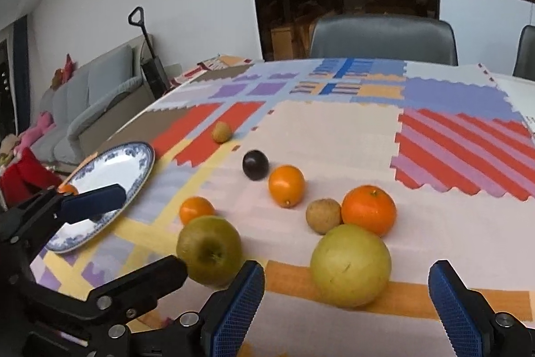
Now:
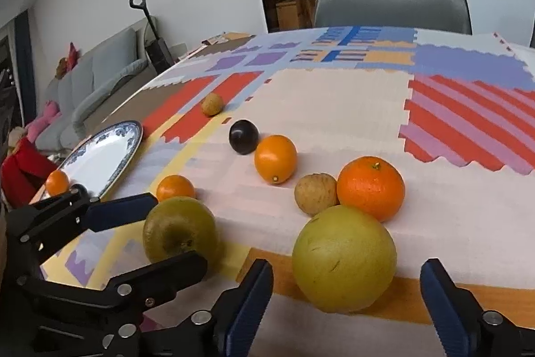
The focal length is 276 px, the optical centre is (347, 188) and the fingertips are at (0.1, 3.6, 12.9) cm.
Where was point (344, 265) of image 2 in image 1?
[354, 268]
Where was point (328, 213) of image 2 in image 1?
[338, 229]
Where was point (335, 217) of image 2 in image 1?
[345, 232]
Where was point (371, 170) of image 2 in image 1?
[370, 196]
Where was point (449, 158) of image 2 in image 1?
[433, 185]
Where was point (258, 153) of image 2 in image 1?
[272, 180]
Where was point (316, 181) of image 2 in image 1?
[324, 205]
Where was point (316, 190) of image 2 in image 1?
[325, 212]
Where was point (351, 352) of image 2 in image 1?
[356, 340]
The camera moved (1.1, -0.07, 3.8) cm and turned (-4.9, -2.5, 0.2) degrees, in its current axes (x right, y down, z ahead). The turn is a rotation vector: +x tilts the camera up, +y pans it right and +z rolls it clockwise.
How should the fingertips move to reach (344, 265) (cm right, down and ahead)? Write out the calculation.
Match in image 1: (354, 268)
Lens distortion: small
Corrected for the turn = (354, 268) rotated by (4.9, 2.5, -0.2) degrees = (366, 243)
Disparity in x = 366 − 344 = 22 px
Pixels from centre = 366 − 347 = 19 px
Depth = (focal length × move right − pixels from centre × move ahead) ÷ disparity = (276 × 1.1 − 19 × 3.8) ÷ 22 = (303.6 − 72.2) ÷ 22 = 231.4 ÷ 22 = 10.5 cm
Right of the camera = (x − centre x) × depth ÷ focal length = (344 − 347) × 10.5 ÷ 276 = -0.1 cm
Down from the camera = (y − centre y) × depth ÷ focal length = (265 − 188) × 10.5 ÷ 276 = 2.9 cm
Offset = (right, down, depth) − fingertips = (-0.1, 2.9, 10.5) − (0.1, 3.6, 12.9) = (-0.2, -0.7, -2.4) cm
If I closed now, would that point be between the fingertips? maybe
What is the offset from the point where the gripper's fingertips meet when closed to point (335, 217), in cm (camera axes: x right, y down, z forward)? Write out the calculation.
Match in image 1: (345, 232)
Lens distortion: small
Corrected for the turn = (345, 232) rotated by (4.9, 2.5, -0.2) degrees = (357, 208)
Disparity in x = 357 − 335 = 22 px
Pixels from centre = 357 − 347 = 10 px
Depth = (focal length × move right − pixels from centre × move ahead) ÷ disparity = (276 × 1.1 − 10 × 3.8) ÷ 22 = (303.6 − 38) ÷ 22 = 265.6 ÷ 22 = 12.1 cm
Right of the camera = (x − centre x) × depth ÷ focal length = (335 − 347) × 12.1 ÷ 276 = -0.5 cm
Down from the camera = (y − centre y) × depth ÷ focal length = (217 − 188) × 12.1 ÷ 276 = 1.3 cm
Offset = (right, down, depth) − fingertips = (-0.5, 1.3, 12.1) − (0.1, 3.6, 12.9) = (-0.6, -2.3, -0.8) cm
If I closed now, would that point be between the fingertips? no
